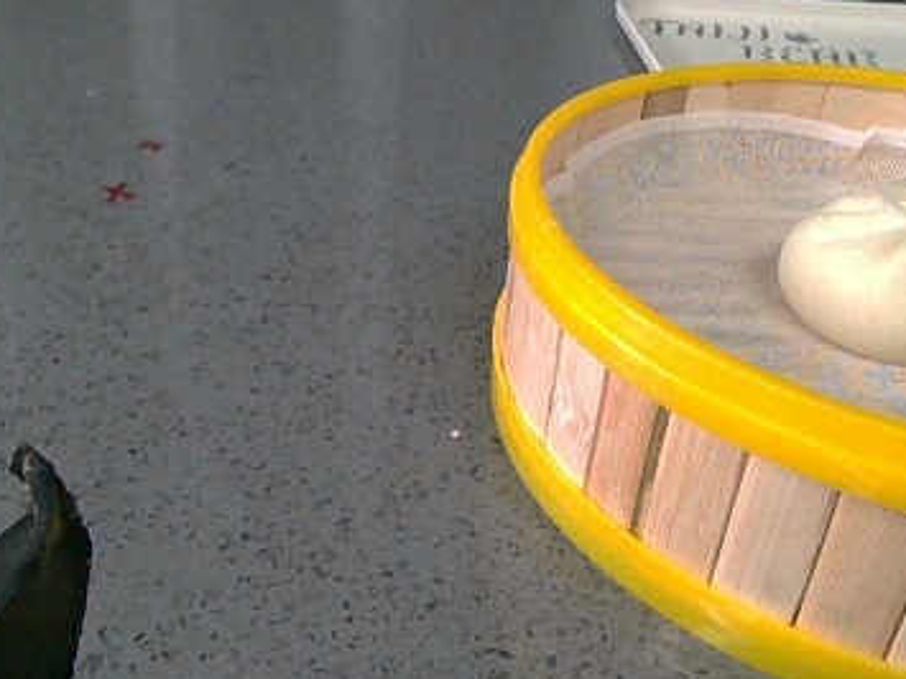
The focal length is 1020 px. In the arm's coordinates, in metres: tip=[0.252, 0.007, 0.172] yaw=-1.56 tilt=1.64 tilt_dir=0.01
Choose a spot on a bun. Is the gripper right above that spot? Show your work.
Bun: pixel (891, 276)
Spot straight below the gripper: below the picture
Offset right in the picture ≈ 0.117 m
Offset up in the picture ≈ 0.158 m
Picture right, in the arm's axes = (cos(yaw), sin(yaw)) = (cos(-1.56), sin(-1.56)) = (0.011, -1.000)
Picture up, in the arm's axes = (-sin(yaw), cos(yaw)) = (1.000, 0.011)
Move = offset right × picture right + offset up × picture up = 0.117 × (0.011, -1.000) + 0.158 × (1.000, 0.011) = (0.159, -0.115) m
Goal = tip + move = (0.252, 0.007) + (0.159, -0.115) = (0.411, -0.108) m
Length of the move = √(0.159² + (-0.115)²) = 0.196 m
Lined up (within 0.02 m)? 0.196 ≥ 0.02, so no
